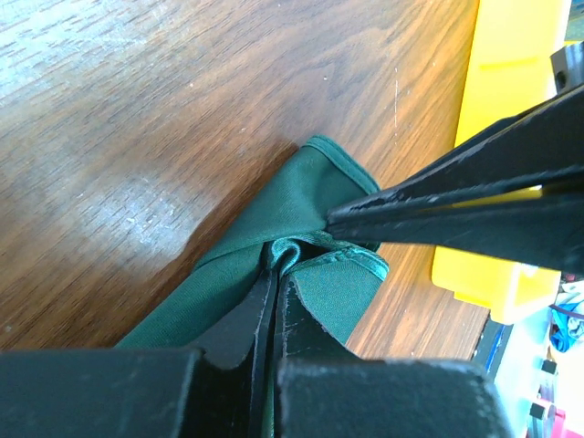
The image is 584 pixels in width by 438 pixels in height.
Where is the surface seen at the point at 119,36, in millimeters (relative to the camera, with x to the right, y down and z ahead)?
(-52, -54, 102)

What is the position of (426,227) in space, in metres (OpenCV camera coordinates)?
(0.037, 0.002, 0.102)

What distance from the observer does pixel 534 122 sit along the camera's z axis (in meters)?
0.080

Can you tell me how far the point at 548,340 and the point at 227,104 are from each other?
104.7 cm

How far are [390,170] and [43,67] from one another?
0.180 metres

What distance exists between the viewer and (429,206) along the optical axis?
10.1 cm

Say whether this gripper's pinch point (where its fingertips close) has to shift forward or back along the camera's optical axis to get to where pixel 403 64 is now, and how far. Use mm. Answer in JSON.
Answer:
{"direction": "forward", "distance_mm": 68}

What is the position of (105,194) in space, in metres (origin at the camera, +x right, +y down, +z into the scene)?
(-0.057, -0.008, 0.105)

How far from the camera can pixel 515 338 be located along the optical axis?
1.866 ft

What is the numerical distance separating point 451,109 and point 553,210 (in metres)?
0.223

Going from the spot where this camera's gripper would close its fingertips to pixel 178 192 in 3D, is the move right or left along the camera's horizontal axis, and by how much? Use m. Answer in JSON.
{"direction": "left", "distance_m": 0.033}

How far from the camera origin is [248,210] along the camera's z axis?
0.451 feet

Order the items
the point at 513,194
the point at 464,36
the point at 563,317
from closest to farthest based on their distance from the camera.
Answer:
the point at 513,194
the point at 464,36
the point at 563,317

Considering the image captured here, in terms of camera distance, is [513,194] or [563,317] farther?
[563,317]

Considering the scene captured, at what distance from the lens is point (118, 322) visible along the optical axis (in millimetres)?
113

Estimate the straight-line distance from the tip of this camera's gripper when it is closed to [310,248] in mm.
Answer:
19

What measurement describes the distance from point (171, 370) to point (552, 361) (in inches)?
44.30

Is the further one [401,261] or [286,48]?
[401,261]

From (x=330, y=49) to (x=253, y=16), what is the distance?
0.047 meters

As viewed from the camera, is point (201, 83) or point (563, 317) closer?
point (201, 83)

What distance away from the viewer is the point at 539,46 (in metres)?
0.245

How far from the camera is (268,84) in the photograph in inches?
5.66

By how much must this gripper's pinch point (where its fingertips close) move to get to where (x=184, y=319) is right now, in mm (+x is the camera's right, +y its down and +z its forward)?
(-31, 9, -26)

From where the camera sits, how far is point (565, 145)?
7.6 cm

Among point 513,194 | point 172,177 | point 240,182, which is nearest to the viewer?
point 513,194

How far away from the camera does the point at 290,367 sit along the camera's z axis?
1.29 inches

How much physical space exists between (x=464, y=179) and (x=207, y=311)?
9.4cm
